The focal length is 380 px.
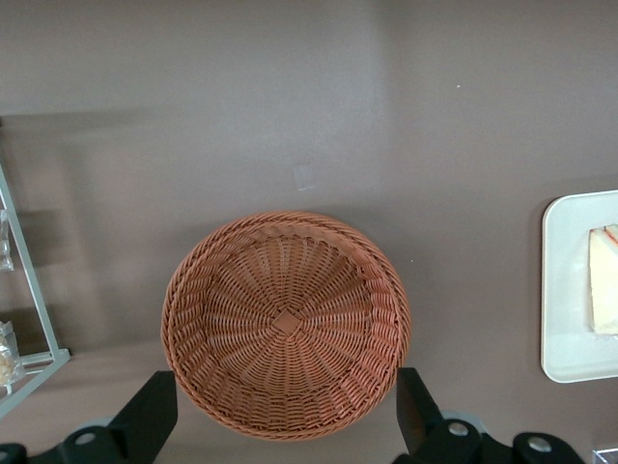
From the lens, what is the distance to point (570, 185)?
0.481m

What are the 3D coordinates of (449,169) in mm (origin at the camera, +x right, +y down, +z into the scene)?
(174, -86, 473)

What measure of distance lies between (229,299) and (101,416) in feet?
0.845

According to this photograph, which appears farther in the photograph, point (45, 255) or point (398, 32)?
point (45, 255)

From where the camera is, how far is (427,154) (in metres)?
0.468

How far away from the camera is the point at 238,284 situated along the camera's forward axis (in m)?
0.477

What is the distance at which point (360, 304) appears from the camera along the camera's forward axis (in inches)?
19.13

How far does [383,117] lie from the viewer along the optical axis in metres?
0.458

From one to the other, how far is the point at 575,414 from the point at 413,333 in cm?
28.0

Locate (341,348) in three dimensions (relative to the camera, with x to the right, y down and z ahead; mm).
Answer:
(39, 147, 496)

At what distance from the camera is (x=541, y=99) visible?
0.460 m

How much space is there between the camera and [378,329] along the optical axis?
480mm

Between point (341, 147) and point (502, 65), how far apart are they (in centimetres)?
21.8

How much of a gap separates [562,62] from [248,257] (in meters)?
0.452

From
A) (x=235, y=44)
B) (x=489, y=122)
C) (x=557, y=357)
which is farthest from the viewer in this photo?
(x=557, y=357)

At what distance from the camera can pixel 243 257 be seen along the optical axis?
18.55 inches

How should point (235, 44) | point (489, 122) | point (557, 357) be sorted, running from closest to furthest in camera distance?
point (235, 44)
point (489, 122)
point (557, 357)

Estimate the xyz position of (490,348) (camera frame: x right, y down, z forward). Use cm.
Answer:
(24.9, 15.5, 52.2)

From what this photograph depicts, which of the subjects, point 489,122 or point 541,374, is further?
point 541,374

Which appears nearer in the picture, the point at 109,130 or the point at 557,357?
the point at 109,130

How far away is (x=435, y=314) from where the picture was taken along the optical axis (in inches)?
20.04

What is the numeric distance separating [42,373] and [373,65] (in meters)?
0.540

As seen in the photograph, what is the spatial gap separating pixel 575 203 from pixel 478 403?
12.09 inches
